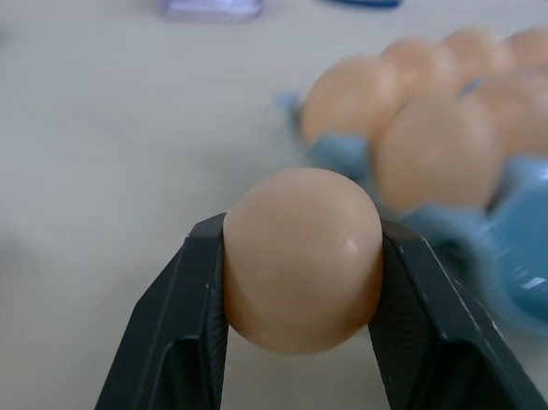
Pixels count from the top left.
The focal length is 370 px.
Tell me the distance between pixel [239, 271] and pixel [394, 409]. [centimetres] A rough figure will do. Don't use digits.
Four centimetres.
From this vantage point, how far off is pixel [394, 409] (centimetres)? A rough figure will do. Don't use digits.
Seven centimetres.
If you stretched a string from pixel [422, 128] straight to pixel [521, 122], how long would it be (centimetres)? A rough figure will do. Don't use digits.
Four centimetres.
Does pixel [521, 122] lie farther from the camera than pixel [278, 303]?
Yep.
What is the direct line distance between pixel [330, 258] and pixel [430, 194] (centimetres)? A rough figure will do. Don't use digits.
Five centimetres.
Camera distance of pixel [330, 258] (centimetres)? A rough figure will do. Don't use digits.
Seven centimetres.
